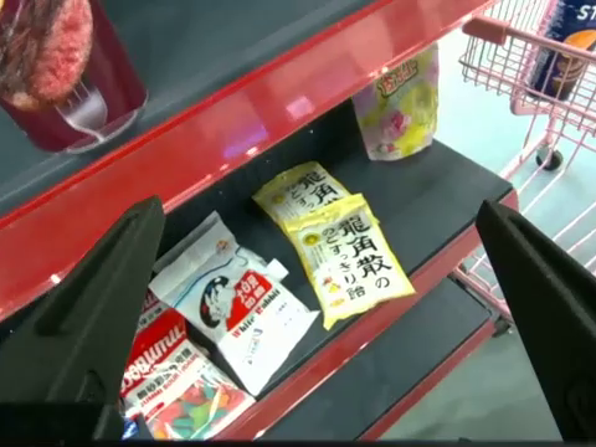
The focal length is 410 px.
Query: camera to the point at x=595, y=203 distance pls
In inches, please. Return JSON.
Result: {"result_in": 47}
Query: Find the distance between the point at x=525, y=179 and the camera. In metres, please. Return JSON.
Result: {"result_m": 1.23}
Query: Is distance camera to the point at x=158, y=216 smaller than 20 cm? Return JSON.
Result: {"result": true}
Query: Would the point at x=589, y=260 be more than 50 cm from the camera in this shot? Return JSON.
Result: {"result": true}
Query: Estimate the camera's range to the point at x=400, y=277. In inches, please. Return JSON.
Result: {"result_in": 22}
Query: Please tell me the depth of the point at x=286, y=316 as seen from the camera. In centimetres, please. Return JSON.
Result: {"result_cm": 56}
